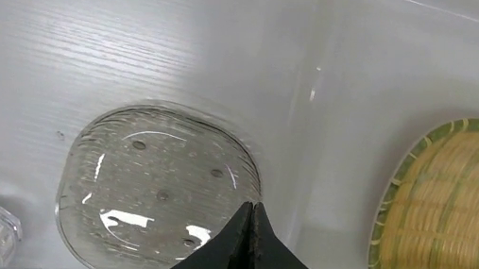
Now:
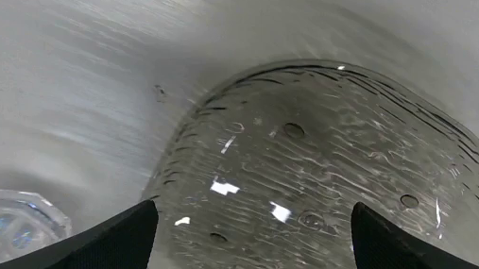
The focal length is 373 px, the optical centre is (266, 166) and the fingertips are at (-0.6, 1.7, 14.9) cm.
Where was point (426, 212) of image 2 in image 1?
[227, 177]
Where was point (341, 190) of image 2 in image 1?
[177, 176]
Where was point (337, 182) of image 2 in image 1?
[172, 171]
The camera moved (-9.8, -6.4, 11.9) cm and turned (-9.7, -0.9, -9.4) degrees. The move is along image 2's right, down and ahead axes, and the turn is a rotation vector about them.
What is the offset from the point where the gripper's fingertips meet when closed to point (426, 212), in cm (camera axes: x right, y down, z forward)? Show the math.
Match in image 1: (227, 177)
Lens distortion: small
With the camera's turn undone = (227, 177) rotated by (9.7, 0.9, 9.4) degrees = (236, 108)
Shift in x = 236 − 426 = -190 px
Pixels from centre = 236 − 266 = -30 px
Depth = (focal length × move right − pixels from centre × move ahead) ÷ shift = (373 × (-9.8) − (-30) × 11.9) ÷ (-190) = (-3655.4 − (-357)) ÷ (-190) = -3298.4 ÷ (-190) = 17.4 cm
Right of the camera = (x − centre x) × depth ÷ focal length = (426 − 266) × 17.4 ÷ 373 = 7.5 cm
Down from the camera = (y − centre y) × depth ÷ focal length = (212 − 166) × 17.4 ÷ 373 = 2.1 cm
From the fingertips = (right, down, depth) − fingertips = (7.5, 2.1, 17.4) − (-0.6, 1.7, 14.9) = (8.1, 0.4, 2.5) cm
Between the fingers? no
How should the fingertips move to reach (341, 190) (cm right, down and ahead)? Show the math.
Match in image 1: (177, 176)
Lens distortion: small
With the camera's turn undone = (177, 176) rotated by (9.7, 0.9, 9.4) degrees = (187, 98)
Shift in x = 187 − 341 = -154 px
Pixels from centre = 187 − 266 = -79 px
Depth = (focal length × move right − pixels from centre × move ahead) ÷ shift = (373 × (-9.8) − (-79) × 11.9) ÷ (-154) = (-3655.4 − (-940.1)) ÷ (-154) = -2715.3 ÷ (-154) = 17.6 cm
Right of the camera = (x − centre x) × depth ÷ focal length = (341 − 266) × 17.6 ÷ 373 = 3.5 cm
Down from the camera = (y − centre y) × depth ÷ focal length = (190 − 166) × 17.6 ÷ 373 = 1.1 cm
From the fingertips = (right, down, depth) − fingertips = (3.5, 1.1, 17.6) − (-0.6, 1.7, 14.9) = (4.1, -0.6, 2.7) cm
Between the fingers? no
